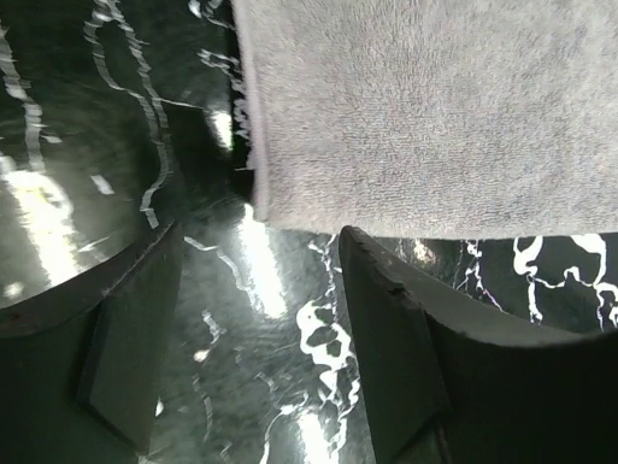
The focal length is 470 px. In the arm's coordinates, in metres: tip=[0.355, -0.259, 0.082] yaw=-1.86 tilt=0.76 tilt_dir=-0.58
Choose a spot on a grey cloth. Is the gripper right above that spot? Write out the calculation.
Grey cloth: at (446, 39)
Where the gripper would land: (221, 199)
Error right in the picture: about 0.110 m
Error up in the picture: about 0.076 m
Picture right, in the arm's axes = (cos(yaw), sin(yaw)) = (cos(-1.86), sin(-1.86)) = (-0.285, -0.958)
Picture up, in the arm's axes = (-sin(yaw), cos(yaw)) = (0.958, -0.285)
Move = error right * picture right + error up * picture up = 0.110 * (-0.285, -0.958) + 0.076 * (0.958, -0.285) = (0.041, -0.127) m
Goal = tip + move = (0.355, -0.259) + (0.041, -0.127) = (0.396, -0.386) m
Length of the move = sqrt(0.041^2 + (-0.127)^2) = 0.133 m
Lined up (within 0.02 m)? 0.133 >= 0.02, so no
